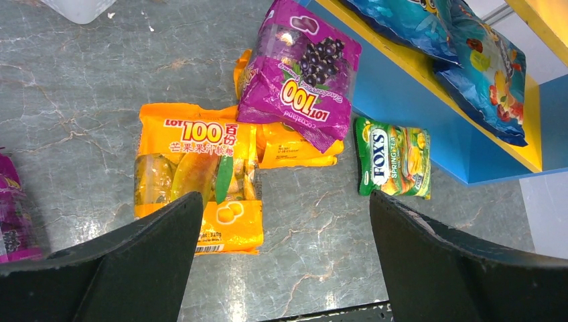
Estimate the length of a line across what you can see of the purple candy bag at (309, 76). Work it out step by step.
Actual size ≈ 13.0 cm
Edges: (252, 55), (352, 92)
Size in the image = √((352 − 252)² + (92 − 55)²) = 107 px
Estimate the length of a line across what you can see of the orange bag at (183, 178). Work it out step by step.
Actual size ≈ 12.8 cm
Edges: (135, 178), (254, 178)
Size in the image = 254 − 135 = 119 px
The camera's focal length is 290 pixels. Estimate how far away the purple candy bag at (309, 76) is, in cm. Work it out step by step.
Depth = focal length × actual size / size in the image = 290 × 13.0 / 107 = 35.2 cm
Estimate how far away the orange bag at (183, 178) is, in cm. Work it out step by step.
Depth = focal length × actual size / size in the image = 290 × 12.8 / 119 = 31.2 cm
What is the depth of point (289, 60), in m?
0.324
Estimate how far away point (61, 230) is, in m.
0.293
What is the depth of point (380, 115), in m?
0.532
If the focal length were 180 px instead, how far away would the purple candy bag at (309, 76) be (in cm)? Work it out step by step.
Depth = focal length × actual size / size in the image = 180 × 13.0 / 107 = 21.9 cm
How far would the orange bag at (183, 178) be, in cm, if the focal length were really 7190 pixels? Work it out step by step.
Depth = focal length × actual size / size in the image = 7190 × 12.8 / 119 = 773.4 cm
